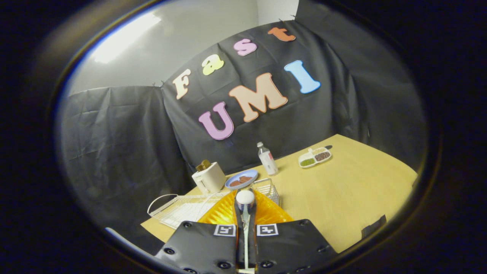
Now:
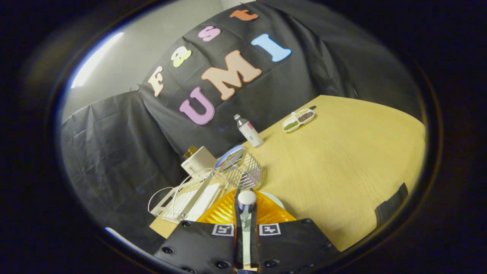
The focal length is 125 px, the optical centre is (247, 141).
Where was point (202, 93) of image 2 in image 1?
[225, 109]
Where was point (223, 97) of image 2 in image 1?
[245, 119]
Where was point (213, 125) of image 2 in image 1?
[228, 142]
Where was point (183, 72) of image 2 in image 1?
[212, 82]
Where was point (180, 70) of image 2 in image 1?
[208, 79]
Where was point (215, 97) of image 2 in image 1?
[237, 116]
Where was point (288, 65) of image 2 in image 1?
[314, 99]
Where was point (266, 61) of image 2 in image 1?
[294, 91]
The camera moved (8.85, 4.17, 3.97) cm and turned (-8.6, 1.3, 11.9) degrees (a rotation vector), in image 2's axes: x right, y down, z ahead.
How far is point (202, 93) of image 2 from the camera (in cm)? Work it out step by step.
Same point in image 1: (225, 109)
Lens distortion: too large to triangulate
Estimated depth ≈ 87.1 cm
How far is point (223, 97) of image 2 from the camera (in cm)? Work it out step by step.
Same point in image 1: (245, 119)
Lens distortion: too large to triangulate
Estimated depth ≈ 85.1 cm
